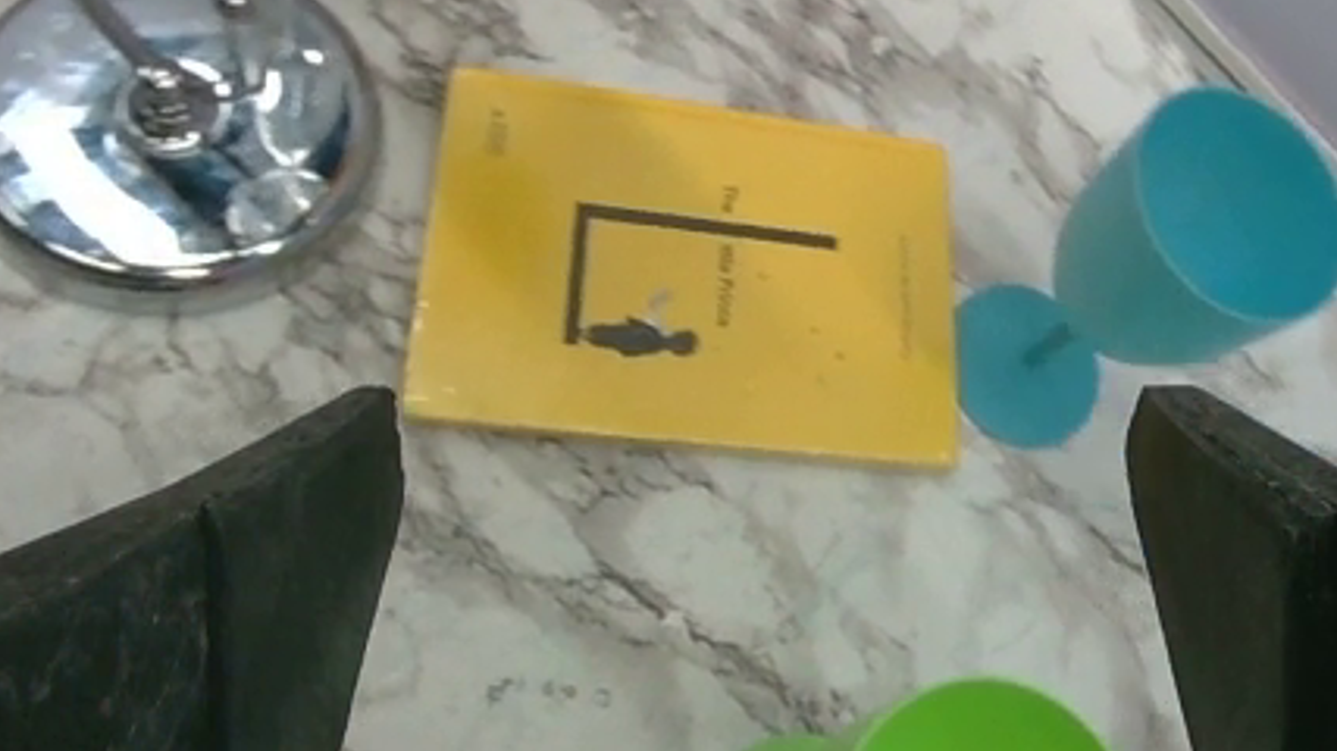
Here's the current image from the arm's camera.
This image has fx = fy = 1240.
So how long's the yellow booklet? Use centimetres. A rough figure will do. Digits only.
21
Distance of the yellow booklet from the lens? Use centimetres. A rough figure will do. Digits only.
49
